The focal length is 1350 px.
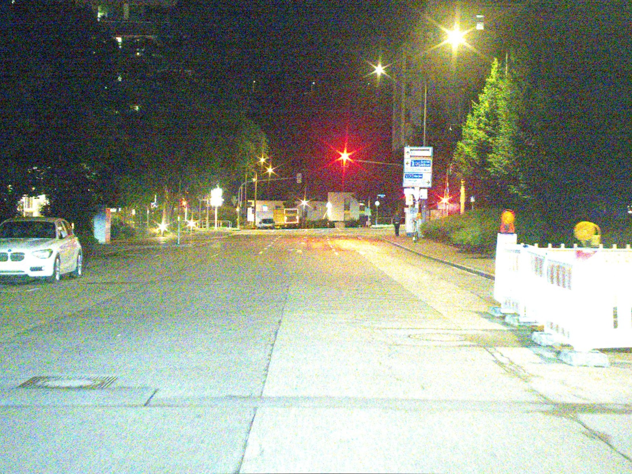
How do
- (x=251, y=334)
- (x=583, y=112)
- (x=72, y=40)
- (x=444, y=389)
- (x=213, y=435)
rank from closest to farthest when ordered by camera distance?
(x=213, y=435), (x=444, y=389), (x=251, y=334), (x=583, y=112), (x=72, y=40)

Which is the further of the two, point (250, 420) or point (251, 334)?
point (251, 334)

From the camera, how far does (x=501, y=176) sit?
4919cm

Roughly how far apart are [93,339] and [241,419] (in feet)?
20.7

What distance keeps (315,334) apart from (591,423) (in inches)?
287

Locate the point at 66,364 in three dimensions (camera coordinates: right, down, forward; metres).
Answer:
(-2.49, 1.27, 13.57)

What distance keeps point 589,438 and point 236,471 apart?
9.68ft

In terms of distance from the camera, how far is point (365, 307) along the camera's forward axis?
73.4 feet

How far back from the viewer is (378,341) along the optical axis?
1667cm

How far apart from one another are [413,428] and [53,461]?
275 cm

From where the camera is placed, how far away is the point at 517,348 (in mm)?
16309

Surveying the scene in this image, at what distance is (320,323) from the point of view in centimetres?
1928

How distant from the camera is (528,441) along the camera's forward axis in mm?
9447

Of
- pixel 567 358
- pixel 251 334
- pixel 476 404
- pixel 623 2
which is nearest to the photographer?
pixel 476 404

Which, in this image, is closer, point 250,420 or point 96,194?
point 250,420

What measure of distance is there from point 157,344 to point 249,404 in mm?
4824

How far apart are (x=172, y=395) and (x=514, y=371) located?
405cm

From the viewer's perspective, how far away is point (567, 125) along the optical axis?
3658 centimetres

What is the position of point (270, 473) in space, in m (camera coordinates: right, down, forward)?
(-0.27, 1.40, 8.08)

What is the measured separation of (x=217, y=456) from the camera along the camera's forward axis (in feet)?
28.6

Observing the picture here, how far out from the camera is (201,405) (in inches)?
434

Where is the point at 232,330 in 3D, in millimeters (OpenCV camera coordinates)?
(-1091, 1213, 17750)

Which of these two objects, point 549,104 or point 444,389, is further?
point 549,104
